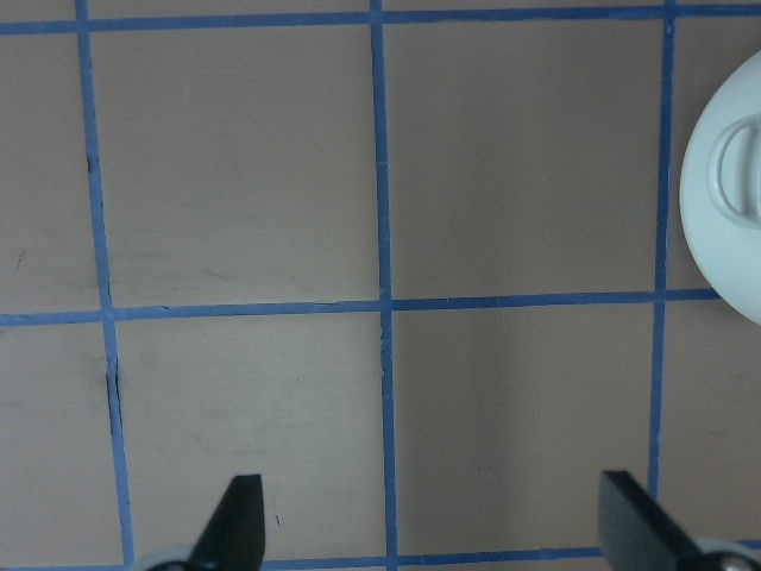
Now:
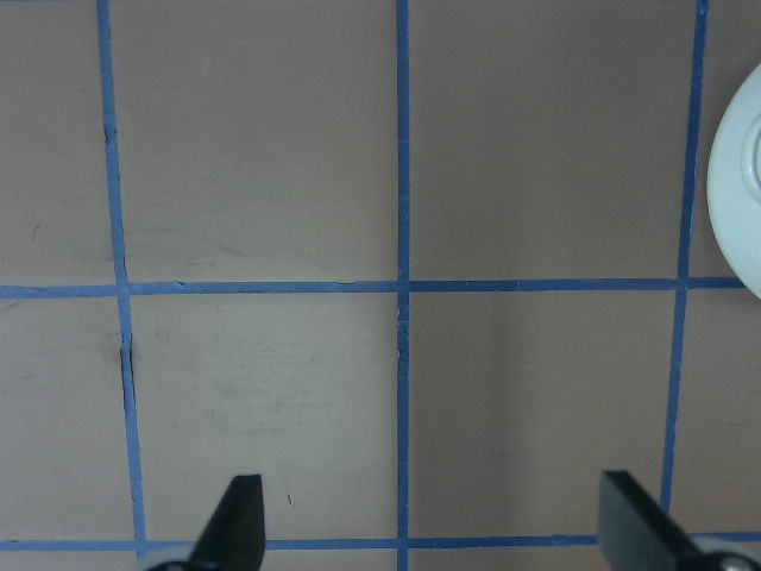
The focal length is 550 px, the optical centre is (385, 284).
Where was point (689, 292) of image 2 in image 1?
[667, 304]
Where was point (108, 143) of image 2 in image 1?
[91, 171]
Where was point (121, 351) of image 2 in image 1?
[107, 376]
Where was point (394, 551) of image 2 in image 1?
[383, 569]
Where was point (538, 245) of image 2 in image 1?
[516, 262]
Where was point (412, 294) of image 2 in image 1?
[394, 313]
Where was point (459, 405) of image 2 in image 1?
[444, 421]
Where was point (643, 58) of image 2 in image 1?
[614, 78]
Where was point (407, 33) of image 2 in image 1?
[382, 58]
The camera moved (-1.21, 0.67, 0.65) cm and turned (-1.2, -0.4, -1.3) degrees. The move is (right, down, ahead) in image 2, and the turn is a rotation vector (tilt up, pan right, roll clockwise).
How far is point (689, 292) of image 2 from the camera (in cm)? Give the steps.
In image 1: (667, 304)
Lens distortion: small
Without the rotation = (667, 304) rotated by (1.2, 0.4, 1.3) degrees = (671, 299)
Disparity in x = 671 − 689 = -18 px
Pixels from centre = 671 − 385 = 286 px
Depth = (focal length × move right − pixels from centre × move ahead) ÷ disparity = (550 × (-1.21) − 286 × 0.65) ÷ (-18) = (-665.5 − 185.9) ÷ (-18) = -851.4 ÷ (-18) = 47.3 cm
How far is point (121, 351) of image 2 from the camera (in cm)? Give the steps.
In image 1: (107, 376)
Lens distortion: small
Without the rotation = (107, 376) rotated by (1.2, 0.4, 1.3) degrees = (111, 358)
Disparity in x = 111 − 121 = -10 px
Pixels from centre = 111 − 385 = -274 px
Depth = (focal length × move right − pixels from centre × move ahead) ÷ disparity = (550 × (-1.21) − (-274) × 0.65) ÷ (-10) = (-665.5 − (-178.1)) ÷ (-10) = -487.4 ÷ (-10) = 48.7 cm
